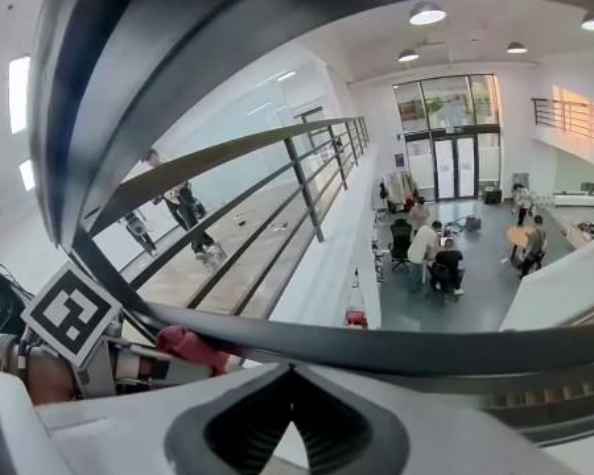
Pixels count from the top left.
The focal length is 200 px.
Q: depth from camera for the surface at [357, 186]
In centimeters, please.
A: 256.0
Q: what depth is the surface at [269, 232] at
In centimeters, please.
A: 248.7
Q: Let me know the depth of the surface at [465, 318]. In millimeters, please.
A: 2927
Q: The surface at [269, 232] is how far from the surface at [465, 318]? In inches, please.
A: 153.2
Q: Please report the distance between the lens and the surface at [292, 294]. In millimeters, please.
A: 1177
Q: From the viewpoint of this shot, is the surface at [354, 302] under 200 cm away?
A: Nope.
